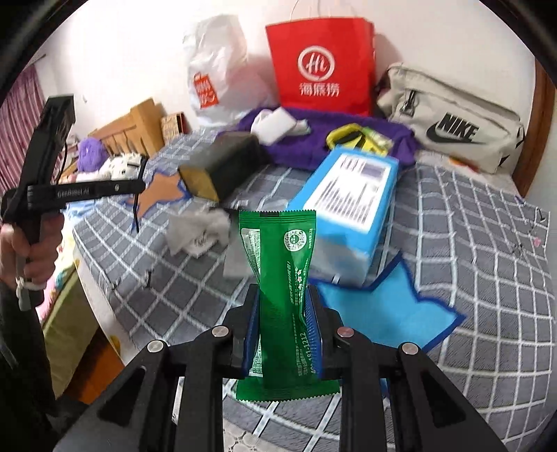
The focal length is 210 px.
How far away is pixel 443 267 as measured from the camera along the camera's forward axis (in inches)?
7.11

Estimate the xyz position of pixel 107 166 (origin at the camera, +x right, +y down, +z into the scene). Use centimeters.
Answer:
(-130.0, -52.1, 113.0)

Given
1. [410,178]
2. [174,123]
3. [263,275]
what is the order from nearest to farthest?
[263,275], [410,178], [174,123]

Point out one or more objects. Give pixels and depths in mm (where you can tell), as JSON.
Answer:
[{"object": "bed", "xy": [487, 250]}, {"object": "green packet", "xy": [284, 278], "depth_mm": 116}]

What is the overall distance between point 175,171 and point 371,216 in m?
0.406

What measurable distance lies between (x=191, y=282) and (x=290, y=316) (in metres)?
0.161

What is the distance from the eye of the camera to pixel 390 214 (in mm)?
249

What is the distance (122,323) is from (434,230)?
1.316ft

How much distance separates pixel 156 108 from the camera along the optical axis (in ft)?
2.521

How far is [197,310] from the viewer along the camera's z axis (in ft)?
0.666

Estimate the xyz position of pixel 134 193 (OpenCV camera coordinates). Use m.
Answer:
(-0.165, -0.049, 0.194)

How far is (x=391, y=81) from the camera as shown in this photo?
32.1 cm

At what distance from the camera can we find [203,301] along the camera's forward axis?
0.209 metres

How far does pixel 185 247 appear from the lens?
26.0 cm

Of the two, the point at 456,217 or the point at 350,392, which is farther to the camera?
the point at 456,217

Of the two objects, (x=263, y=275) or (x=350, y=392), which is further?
(x=263, y=275)

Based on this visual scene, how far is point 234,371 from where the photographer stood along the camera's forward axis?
2.61 inches

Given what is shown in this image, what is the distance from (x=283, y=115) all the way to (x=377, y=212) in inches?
12.07
